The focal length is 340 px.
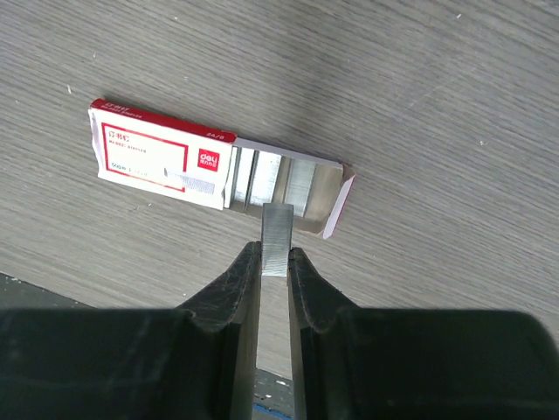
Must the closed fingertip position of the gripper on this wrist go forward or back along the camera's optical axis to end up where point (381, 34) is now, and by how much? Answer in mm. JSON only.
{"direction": "back", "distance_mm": 19}

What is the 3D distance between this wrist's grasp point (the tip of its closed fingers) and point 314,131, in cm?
5.7

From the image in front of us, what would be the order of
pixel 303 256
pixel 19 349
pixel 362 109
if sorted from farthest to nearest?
pixel 362 109 → pixel 303 256 → pixel 19 349

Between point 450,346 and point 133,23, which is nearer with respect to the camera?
point 450,346

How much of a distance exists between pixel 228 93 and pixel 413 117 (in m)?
0.082

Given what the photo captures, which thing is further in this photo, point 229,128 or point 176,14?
point 229,128

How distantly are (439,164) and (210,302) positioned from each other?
0.410 feet

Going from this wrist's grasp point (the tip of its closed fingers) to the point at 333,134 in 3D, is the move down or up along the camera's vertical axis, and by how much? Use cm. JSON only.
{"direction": "up", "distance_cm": 5.2}

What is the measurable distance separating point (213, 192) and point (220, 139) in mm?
28

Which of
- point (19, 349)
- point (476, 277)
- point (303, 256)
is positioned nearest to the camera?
point (19, 349)

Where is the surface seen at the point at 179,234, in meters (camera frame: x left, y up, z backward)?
(0.061, -0.015, -0.207)

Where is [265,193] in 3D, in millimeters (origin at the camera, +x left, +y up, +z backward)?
(8, 8, -179)

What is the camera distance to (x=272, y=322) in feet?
0.798

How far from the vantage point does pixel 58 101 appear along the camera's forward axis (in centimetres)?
16.7

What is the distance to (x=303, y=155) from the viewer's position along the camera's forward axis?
0.540 feet

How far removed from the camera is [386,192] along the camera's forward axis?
17.0 cm

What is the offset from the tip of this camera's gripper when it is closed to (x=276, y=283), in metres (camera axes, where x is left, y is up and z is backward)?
(0.000, -0.030, -0.071)

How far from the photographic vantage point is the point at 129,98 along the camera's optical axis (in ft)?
0.529

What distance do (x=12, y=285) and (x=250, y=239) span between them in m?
0.206

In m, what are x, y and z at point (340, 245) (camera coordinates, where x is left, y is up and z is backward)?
(-0.034, -0.020, -0.194)

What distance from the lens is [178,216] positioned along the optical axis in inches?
7.83

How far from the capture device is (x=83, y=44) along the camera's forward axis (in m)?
0.150

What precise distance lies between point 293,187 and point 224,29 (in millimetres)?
78

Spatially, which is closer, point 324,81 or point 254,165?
point 324,81

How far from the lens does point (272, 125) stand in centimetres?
15.9

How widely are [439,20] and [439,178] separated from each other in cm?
6.8

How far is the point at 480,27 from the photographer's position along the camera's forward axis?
125mm
